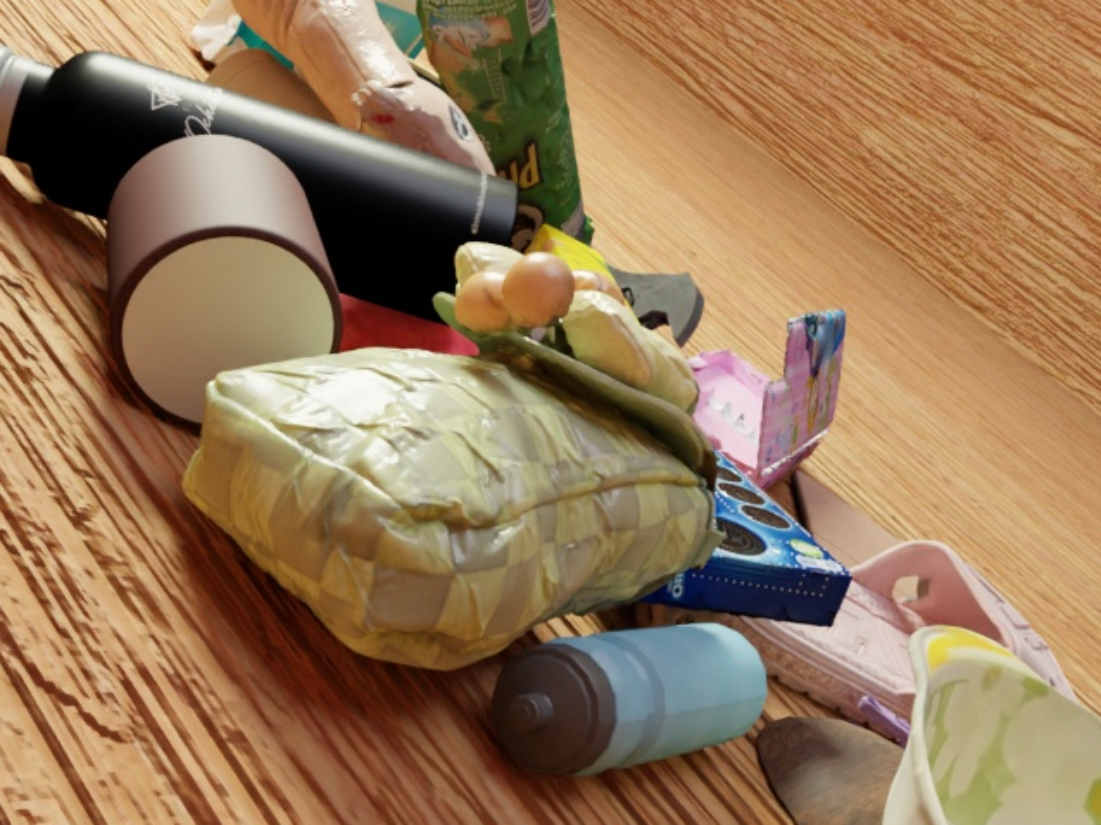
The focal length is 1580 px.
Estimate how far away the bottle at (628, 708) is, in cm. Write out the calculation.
Opposite edges: (491, 718), (765, 680)
True size parallel to the image plane ≈ 8.5 cm
Apparent size = √((765 - 491)² + (718 - 680)²) = 277 px
Distance from the camera = focal length × true size / apparent size = 1580 × 8.5 / 277 = 48.5 cm
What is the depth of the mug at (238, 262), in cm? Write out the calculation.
Opposite edges: (196, 136), (196, 427)
True size parallel to the image plane ≈ 9.9 cm
Apparent size = 427 - 136 = 291 px
Distance from the camera = focal length × true size / apparent size = 1580 × 9.9 / 291 = 53.8 cm
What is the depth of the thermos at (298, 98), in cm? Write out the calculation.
Opposite edges: (213, 55), (536, 227)
True size parallel to the image plane ≈ 17.6 cm
Apparent size = √((536 - 213)² + (227 - 55)²) = 366 px
Distance from the camera = focal length × true size / apparent size = 1580 × 17.6 / 366 = 76.0 cm
